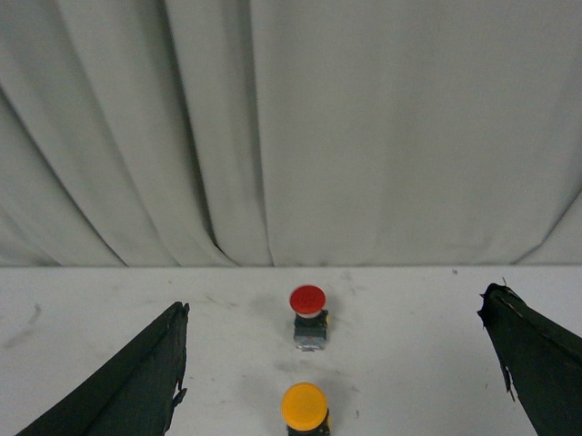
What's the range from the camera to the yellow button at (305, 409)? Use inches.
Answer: About 11.0 in from the camera.
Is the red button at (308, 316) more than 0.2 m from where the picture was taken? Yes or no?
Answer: Yes
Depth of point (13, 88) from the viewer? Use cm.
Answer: Point (13, 88) sits about 34.0 cm away.
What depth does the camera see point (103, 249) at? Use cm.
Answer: Close to 52.2 cm.
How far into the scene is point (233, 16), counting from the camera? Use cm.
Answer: Around 28.2 cm.
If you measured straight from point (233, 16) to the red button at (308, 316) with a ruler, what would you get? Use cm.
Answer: It's about 28.0 cm.
